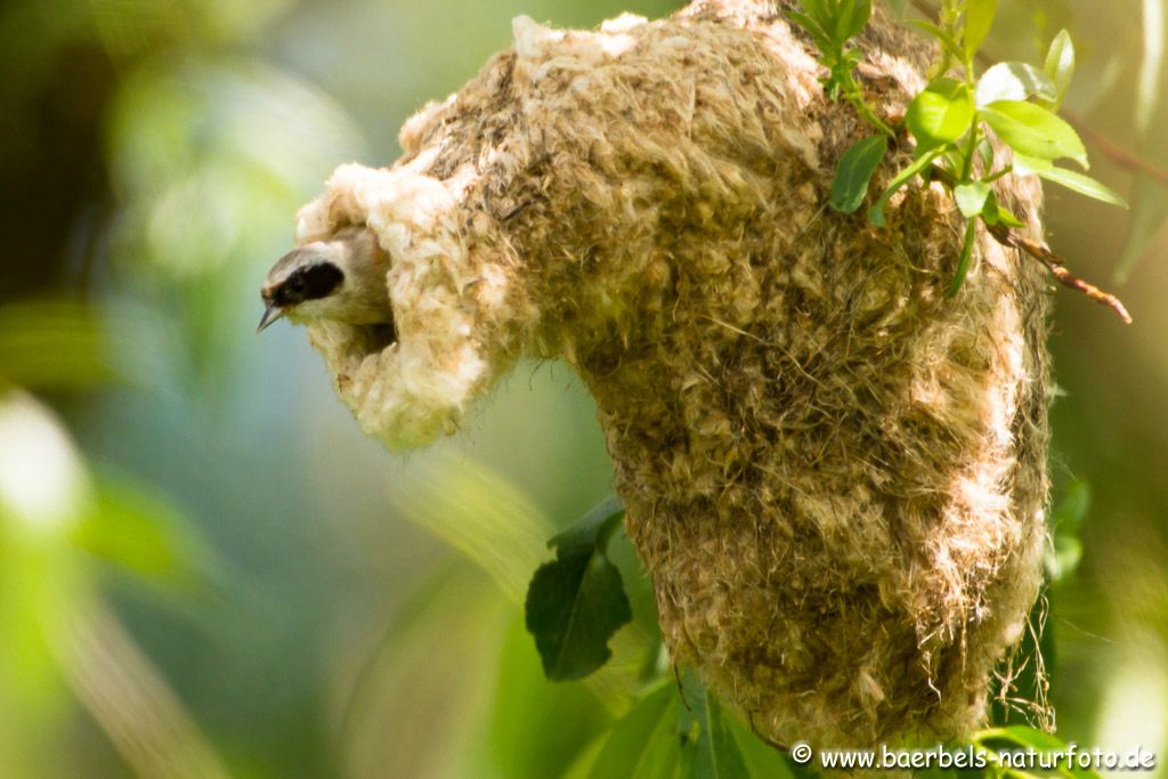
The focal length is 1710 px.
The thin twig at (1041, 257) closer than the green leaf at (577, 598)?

yes

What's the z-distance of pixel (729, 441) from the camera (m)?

0.37

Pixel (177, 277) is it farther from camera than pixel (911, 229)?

yes

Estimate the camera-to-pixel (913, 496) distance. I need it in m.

0.37

